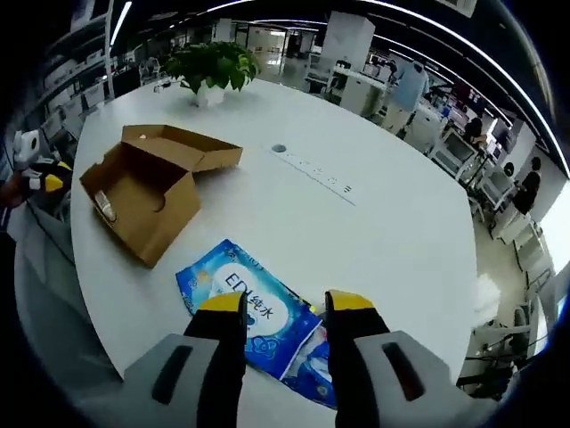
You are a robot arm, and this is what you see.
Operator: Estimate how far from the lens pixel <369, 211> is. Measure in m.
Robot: 0.391
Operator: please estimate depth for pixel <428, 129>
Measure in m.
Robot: 1.845
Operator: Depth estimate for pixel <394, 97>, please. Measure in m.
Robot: 1.803
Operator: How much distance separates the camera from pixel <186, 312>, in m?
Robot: 0.217
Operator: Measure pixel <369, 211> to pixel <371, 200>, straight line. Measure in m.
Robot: 0.043
